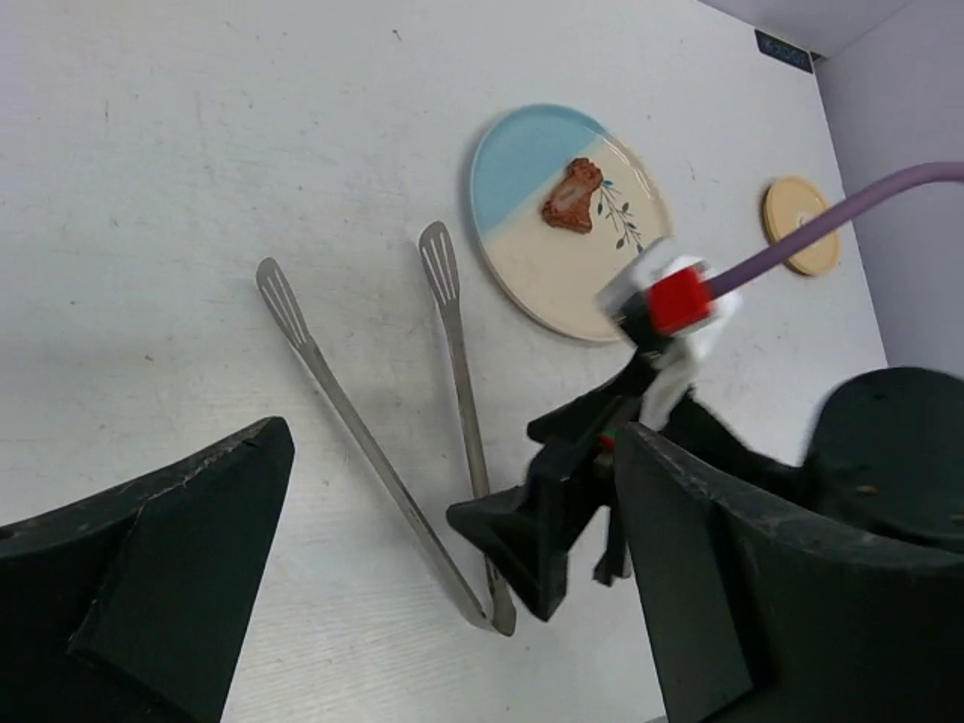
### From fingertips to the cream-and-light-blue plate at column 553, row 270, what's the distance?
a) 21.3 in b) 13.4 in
b)

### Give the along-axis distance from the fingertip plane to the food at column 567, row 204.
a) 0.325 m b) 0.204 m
a)

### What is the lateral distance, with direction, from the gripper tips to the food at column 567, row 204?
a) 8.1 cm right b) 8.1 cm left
a)

